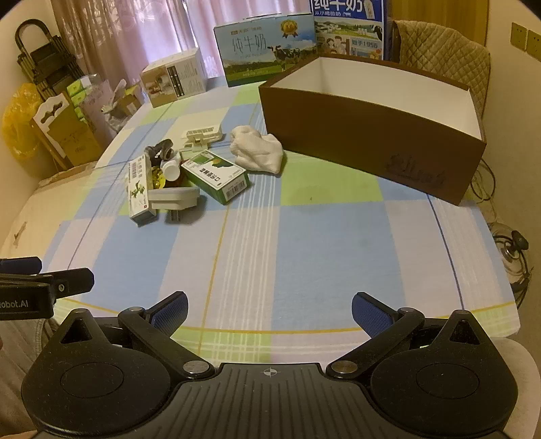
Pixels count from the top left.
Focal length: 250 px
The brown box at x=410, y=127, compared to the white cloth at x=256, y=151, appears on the right side in the image.
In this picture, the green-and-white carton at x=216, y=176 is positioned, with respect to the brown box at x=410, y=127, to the left.
